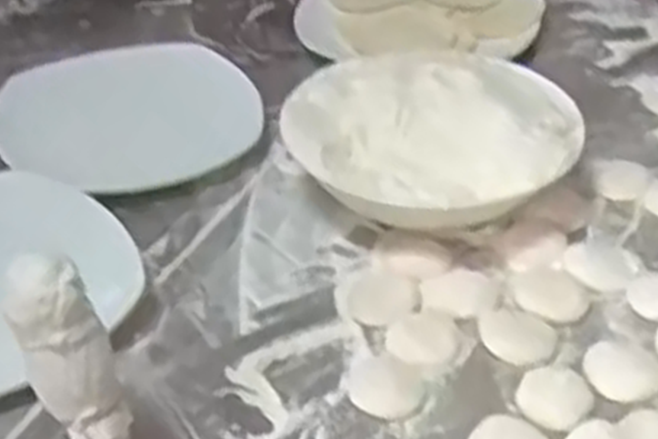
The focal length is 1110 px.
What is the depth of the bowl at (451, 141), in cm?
65.9
